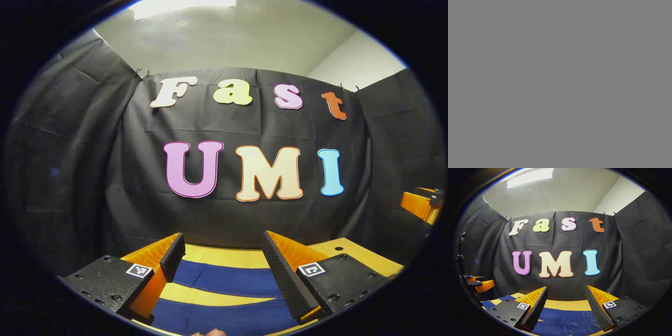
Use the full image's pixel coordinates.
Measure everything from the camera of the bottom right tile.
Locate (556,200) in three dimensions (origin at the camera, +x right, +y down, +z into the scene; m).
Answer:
(-0.143, -1.521, 1.493)

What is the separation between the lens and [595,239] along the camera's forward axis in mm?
784

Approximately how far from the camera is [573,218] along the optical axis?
87.7 centimetres

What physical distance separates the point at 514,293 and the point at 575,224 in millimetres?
1246

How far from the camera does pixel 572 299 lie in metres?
0.64

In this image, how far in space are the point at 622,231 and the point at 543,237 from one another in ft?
3.43

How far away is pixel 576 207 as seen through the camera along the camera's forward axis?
172.4 cm

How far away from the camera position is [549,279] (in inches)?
27.43

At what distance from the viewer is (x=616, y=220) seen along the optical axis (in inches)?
31.10

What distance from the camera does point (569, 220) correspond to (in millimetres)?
876

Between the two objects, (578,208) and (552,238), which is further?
(578,208)

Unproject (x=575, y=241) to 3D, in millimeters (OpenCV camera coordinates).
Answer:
(170, -135, 791)

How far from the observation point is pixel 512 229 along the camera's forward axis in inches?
35.29

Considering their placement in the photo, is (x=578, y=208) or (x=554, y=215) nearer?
(x=554, y=215)

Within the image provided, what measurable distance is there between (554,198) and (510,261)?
6.029 feet

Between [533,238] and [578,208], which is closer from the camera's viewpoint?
[533,238]

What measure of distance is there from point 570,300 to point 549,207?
2.39 metres

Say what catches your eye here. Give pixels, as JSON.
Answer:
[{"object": "jeans", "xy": [569, 319]}]
